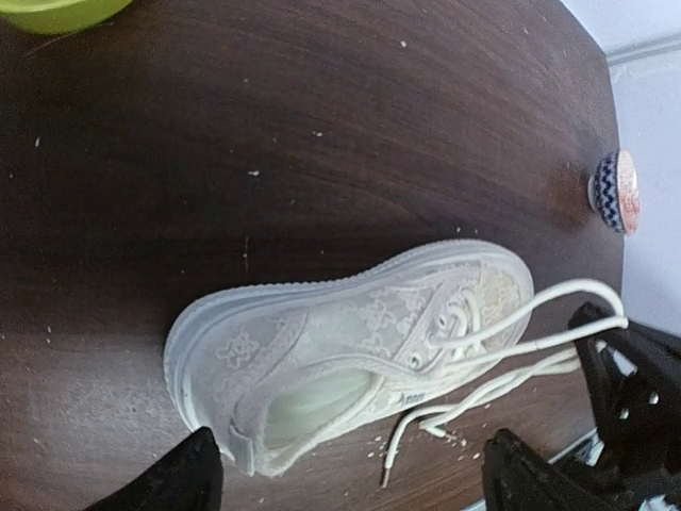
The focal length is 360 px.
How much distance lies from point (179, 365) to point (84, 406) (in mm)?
70

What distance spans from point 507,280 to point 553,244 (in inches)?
6.99

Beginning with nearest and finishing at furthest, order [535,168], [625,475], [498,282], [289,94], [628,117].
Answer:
[625,475] → [289,94] → [498,282] → [535,168] → [628,117]

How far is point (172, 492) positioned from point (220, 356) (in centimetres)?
6.7

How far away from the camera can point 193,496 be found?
76mm

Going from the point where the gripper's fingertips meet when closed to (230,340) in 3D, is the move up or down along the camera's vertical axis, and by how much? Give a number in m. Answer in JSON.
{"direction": "up", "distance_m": 0.024}

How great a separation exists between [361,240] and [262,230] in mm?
64

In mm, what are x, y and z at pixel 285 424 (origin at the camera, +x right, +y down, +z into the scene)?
(-23, 57, 121)

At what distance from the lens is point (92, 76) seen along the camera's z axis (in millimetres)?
136

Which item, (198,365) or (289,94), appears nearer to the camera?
(198,365)

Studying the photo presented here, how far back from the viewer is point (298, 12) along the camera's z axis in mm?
193

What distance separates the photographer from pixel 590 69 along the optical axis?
43.8 centimetres

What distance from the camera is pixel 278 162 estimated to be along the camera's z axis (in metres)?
0.194

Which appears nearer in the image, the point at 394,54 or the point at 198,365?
the point at 198,365

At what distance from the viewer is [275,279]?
7.70 inches

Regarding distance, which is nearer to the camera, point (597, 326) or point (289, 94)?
point (597, 326)

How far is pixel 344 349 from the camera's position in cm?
14.0

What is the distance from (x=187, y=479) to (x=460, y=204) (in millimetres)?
254

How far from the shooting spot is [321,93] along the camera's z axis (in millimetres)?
205

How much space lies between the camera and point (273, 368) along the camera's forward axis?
125 mm

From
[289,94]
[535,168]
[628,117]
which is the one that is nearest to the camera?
[289,94]

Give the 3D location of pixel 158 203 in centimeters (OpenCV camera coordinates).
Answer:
(-9.7, -3.2, 16.2)

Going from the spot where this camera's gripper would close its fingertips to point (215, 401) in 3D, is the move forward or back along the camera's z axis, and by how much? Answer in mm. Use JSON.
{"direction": "forward", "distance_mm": 26}

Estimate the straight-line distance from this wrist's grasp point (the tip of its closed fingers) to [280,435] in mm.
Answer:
38

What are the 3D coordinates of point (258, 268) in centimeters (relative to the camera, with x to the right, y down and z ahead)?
(-5.0, 0.1, 19.0)

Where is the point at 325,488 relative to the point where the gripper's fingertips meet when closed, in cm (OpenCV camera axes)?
(-1.8, 10.1, 12.3)

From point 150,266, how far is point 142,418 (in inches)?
3.23
